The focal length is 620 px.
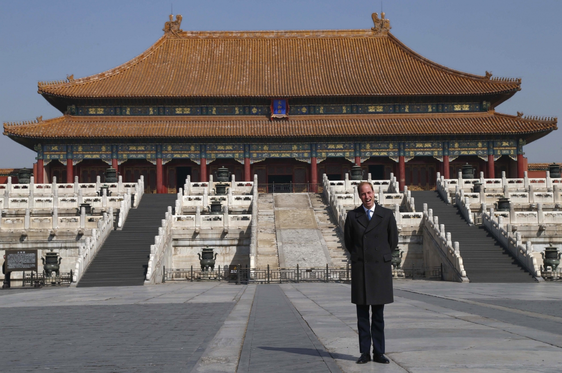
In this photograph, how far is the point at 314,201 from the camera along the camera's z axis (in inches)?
1355

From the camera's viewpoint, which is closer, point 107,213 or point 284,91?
point 107,213

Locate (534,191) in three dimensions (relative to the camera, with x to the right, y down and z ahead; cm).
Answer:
(1360, 28, 3341)

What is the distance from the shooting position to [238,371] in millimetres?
5832

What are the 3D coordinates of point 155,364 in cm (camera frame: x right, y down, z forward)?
(-129, 183, 640)

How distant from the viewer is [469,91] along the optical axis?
48.4 meters

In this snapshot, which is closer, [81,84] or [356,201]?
[356,201]

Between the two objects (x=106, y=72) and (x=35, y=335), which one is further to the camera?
(x=106, y=72)

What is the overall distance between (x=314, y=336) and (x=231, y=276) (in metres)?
18.5

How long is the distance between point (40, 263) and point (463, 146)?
32.0 metres

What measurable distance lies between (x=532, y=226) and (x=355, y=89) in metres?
25.1

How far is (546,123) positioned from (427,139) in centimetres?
868

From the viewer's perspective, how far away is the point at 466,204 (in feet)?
97.1

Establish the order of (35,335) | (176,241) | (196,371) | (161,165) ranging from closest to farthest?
(196,371) < (35,335) < (176,241) < (161,165)

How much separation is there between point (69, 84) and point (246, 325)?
143 feet

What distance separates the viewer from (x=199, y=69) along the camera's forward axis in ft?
171

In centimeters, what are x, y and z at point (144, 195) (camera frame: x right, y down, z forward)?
(-770, 50, 3516)

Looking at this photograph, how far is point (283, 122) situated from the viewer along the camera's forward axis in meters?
48.6

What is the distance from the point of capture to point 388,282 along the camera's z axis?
659cm

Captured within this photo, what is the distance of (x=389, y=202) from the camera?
31297 mm

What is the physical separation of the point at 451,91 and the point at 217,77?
738 inches

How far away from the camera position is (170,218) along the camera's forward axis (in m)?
27.7

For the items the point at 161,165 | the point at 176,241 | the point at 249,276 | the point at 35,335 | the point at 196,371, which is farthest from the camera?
the point at 161,165
